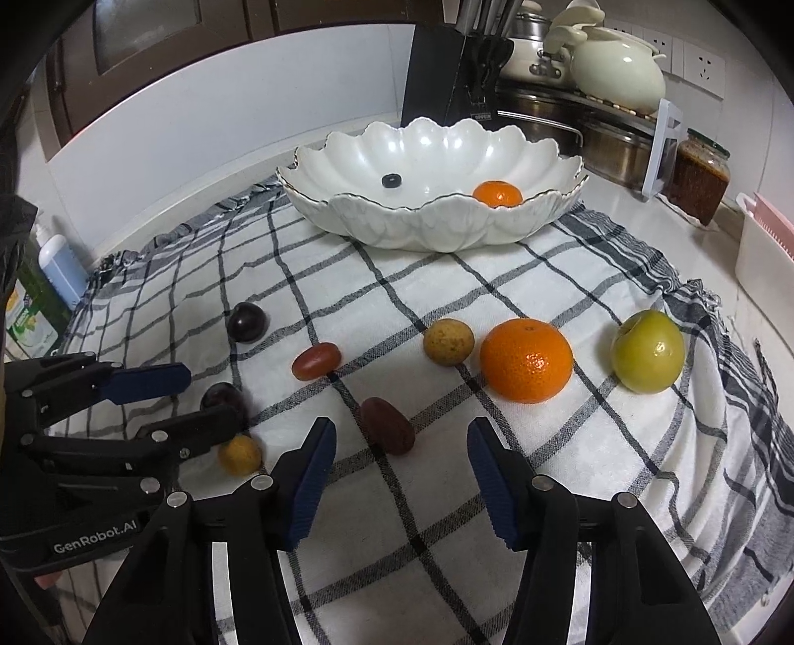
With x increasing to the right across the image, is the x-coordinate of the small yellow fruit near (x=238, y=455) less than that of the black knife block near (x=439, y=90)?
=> yes
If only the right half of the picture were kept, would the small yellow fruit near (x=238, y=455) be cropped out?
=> yes
